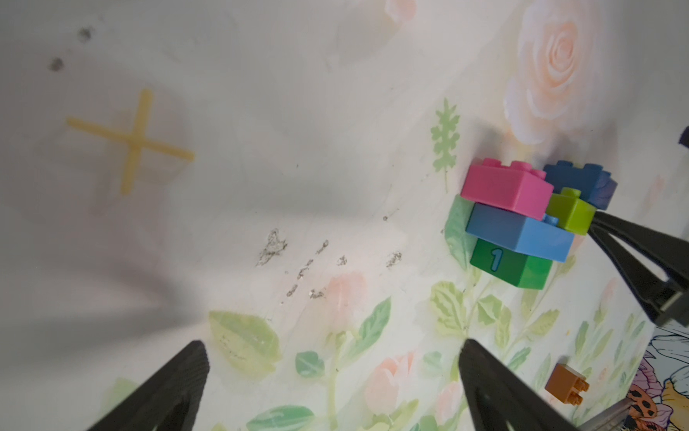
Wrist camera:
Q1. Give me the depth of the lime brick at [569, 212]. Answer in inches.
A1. Roughly 6.4 inches.

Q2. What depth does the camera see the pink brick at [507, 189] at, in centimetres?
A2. Roughly 14.0 centimetres.

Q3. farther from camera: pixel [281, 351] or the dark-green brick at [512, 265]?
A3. The dark-green brick at [512, 265].

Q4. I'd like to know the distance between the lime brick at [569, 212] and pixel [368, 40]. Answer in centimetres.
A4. Roughly 15.3 centimetres.

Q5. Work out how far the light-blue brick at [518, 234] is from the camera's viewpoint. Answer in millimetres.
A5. Roughly 145 millimetres.

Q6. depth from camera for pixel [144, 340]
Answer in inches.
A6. Roughly 3.9 inches.

